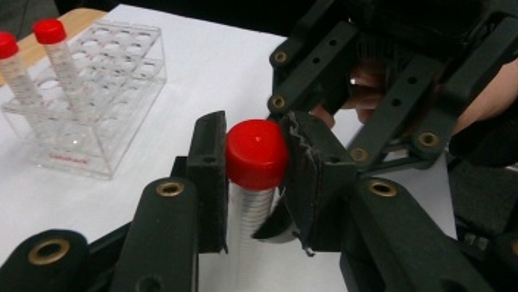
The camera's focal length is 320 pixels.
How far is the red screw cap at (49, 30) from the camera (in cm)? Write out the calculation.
True size ≈ 1.8 cm
Edges: (49, 19), (49, 43)
Size in the image = 43 − 19 = 24 px
Distance from the camera = focal length × true size / size in the image = 320 × 1.8 / 24 = 24.0 cm
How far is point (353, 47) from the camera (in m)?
0.14
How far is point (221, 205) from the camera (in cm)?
7.9
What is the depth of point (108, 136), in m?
0.29
